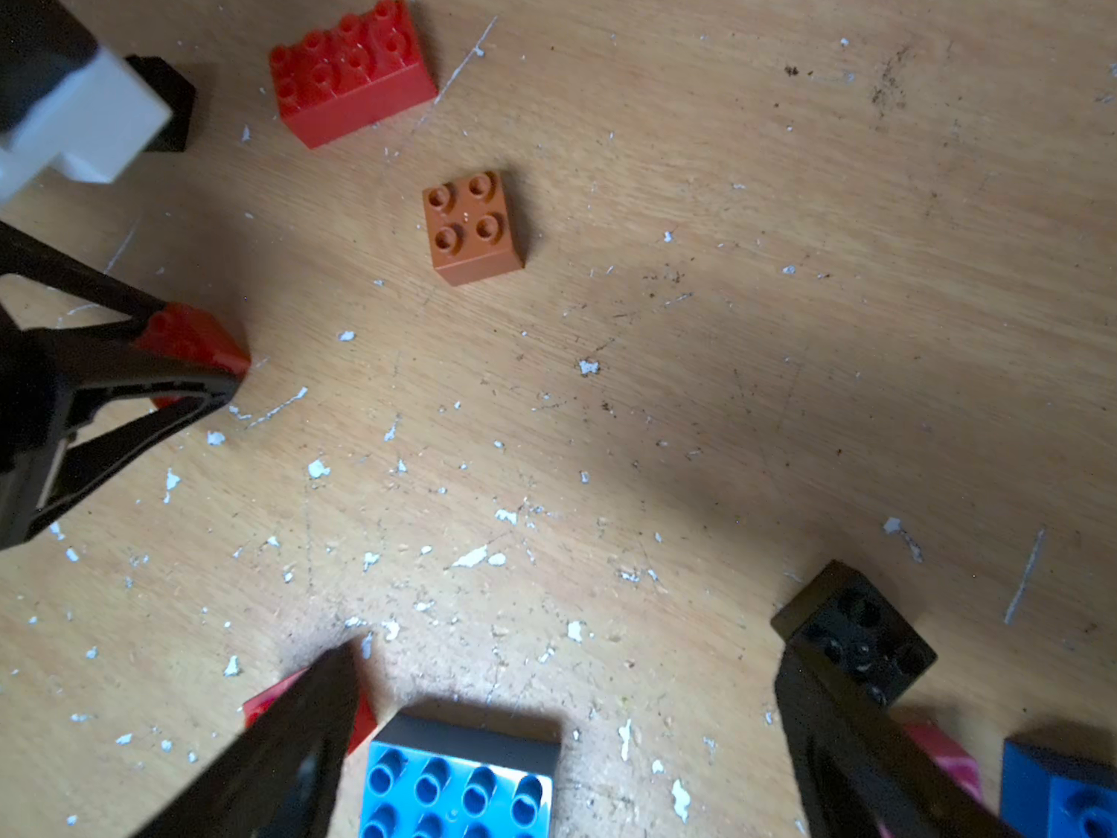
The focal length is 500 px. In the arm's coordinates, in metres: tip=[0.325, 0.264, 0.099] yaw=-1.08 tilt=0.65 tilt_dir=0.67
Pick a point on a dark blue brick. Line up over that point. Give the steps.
Dark blue brick: pixel (1083, 795)
Where the gripper would land: (588, 580)
Offset right in the picture ≈ 0.140 m
Offset up in the picture ≈ -0.046 m
Picture right, in the arm's axes = (cos(yaw), sin(yaw)) = (cos(-1.08), sin(-1.08)) = (0.471, -0.882)
Picture up, in the arm's axes = (-sin(yaw), cos(yaw)) = (0.882, 0.471)
Move = offset right × picture right + offset up × picture up = 0.140 × (0.471, -0.882) + (-0.046) × (0.882, 0.471) = (0.025, -0.145) m
New position = tip + move = (0.325, 0.264) + (0.025, -0.145) = (0.350, 0.119) m
Length of the move = √(0.025² + (-0.145)²) = 0.147 m
Lined up already (within 0.02 m)? 0.147 ≥ 0.02, so no
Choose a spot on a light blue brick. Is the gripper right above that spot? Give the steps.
Light blue brick: pixel (460, 784)
Where the gripper would land: (588, 580)
Offset right in the picture ≈ -0.042 m
Offset up in the picture ≈ -0.057 m
Picture right, in the arm's axes = (cos(yaw), sin(yaw)) = (cos(-1.08), sin(-1.08)) = (0.471, -0.882)
Picture up, in the arm's axes = (-sin(yaw), cos(yaw)) = (0.882, 0.471)
Move = offset right × picture right + offset up × picture up = -0.042 × (0.471, -0.882) + (-0.057) × (0.882, 0.471) = (-0.070, 0.010) m
New position = tip + move = (0.325, 0.264) + (-0.070, 0.010) = (0.255, 0.274) m
Length of the move = √((-0.070)² + 0.010²) = 0.071 m
Lined up (within 0.02 m)? 0.071 ≥ 0.02, so no
